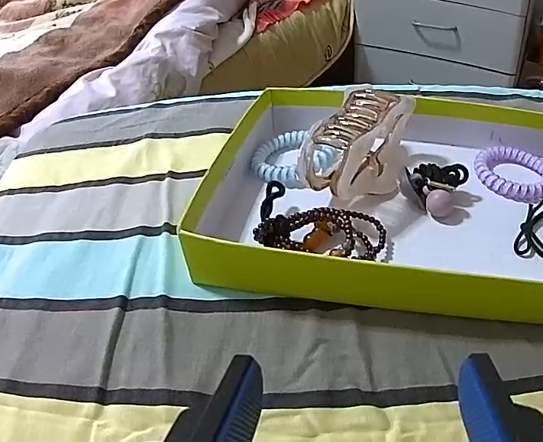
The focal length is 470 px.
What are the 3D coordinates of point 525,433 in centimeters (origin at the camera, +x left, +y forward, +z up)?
(-4.8, 7.5, -4.2)

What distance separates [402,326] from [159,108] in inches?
10.89

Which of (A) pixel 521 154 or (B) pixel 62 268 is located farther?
(A) pixel 521 154

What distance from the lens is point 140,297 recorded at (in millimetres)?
229

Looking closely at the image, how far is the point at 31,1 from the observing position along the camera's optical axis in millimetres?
1095

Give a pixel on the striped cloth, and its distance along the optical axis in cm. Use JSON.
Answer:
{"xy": [365, 437], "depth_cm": 16.4}

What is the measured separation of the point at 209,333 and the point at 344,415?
0.239 feet

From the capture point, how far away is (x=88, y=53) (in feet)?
2.286

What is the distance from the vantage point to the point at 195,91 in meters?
0.691

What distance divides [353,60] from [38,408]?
3.479ft

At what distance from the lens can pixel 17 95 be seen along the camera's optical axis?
568mm

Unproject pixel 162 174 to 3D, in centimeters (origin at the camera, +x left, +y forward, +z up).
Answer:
(7.4, 30.8, 3.1)

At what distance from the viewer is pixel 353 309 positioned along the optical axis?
21.1 cm

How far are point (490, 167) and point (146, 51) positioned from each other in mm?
513

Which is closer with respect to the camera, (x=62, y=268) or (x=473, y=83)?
(x=62, y=268)

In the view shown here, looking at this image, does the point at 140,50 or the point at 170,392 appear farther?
the point at 140,50

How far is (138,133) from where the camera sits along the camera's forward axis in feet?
1.172

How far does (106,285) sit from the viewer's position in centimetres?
23.8
